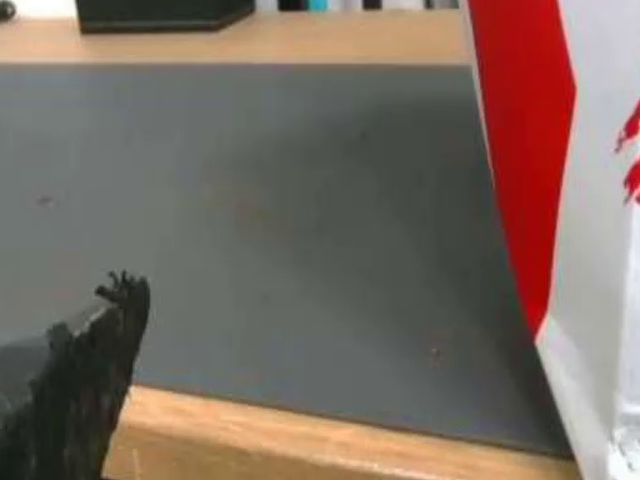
Does the spot at <361, 116> lie beyond 40 cm of the camera? (yes/no)

yes

Find the depth of the spot at <174, 146>. Reply in plain English.

About 46.3 cm from the camera.

distance camera the spot at <20, 475>
Reply in plain English.

Roughly 8.7 cm.

which one closer to camera, the spot at <194, 43> or the spot at <420, 318>? Reply in plain English.

The spot at <420, 318> sits closer.

does the spot at <188, 203> sit further than 30 cm away from the lens
(yes/no)

yes

What's the camera depth reading for the spot at <349, 271>? Reply in plain English.

Roughly 30.1 cm from the viewpoint.

